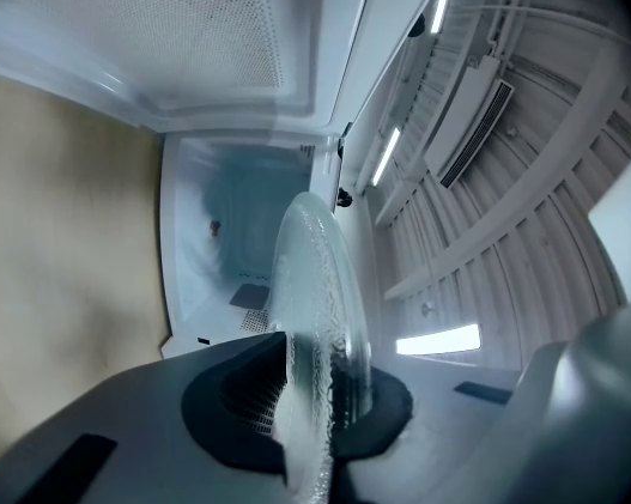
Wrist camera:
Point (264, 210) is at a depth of 0.46 m.
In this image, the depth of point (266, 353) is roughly 0.09 m.
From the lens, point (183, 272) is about 0.25 m away.
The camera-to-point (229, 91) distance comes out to 0.11 m.
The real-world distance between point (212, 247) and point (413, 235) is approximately 3.43 m.
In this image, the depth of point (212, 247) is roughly 0.35 m.
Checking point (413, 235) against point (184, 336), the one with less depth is point (184, 336).
